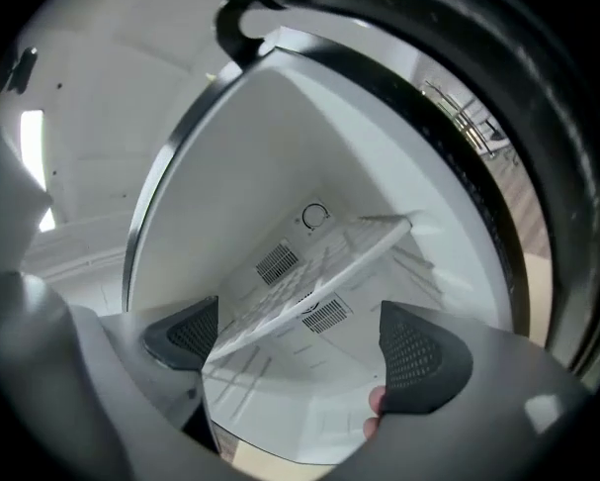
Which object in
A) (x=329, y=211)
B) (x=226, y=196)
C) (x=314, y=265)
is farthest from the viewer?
(x=329, y=211)

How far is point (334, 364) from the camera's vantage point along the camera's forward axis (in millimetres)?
297

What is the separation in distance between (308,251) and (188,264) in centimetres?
19.4

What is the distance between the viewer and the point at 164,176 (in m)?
0.070

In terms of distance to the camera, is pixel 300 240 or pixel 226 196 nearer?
pixel 226 196

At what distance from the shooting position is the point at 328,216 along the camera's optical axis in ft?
0.839

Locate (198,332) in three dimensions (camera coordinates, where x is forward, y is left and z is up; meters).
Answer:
(0.059, 0.050, -0.046)

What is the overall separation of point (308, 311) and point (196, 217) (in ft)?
0.865

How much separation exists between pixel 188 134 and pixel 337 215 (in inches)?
9.09

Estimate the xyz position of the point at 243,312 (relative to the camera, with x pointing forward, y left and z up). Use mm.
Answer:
(331, 135, -174)

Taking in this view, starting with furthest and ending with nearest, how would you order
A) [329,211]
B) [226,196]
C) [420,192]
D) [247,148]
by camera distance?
[329,211] → [226,196] → [247,148] → [420,192]

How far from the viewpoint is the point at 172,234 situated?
0.345 ft

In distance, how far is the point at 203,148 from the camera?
0.069m

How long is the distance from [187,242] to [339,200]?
0.745 ft

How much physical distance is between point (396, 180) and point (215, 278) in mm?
343

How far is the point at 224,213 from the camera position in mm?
144

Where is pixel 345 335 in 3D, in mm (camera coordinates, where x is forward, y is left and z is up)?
(282, -96, -200)

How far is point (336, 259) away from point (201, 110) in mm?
145

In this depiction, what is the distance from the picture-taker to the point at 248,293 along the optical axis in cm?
32.4

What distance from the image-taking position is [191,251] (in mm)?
150

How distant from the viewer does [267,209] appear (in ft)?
0.708

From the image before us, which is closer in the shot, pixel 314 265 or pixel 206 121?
pixel 206 121

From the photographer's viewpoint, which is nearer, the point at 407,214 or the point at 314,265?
the point at 407,214
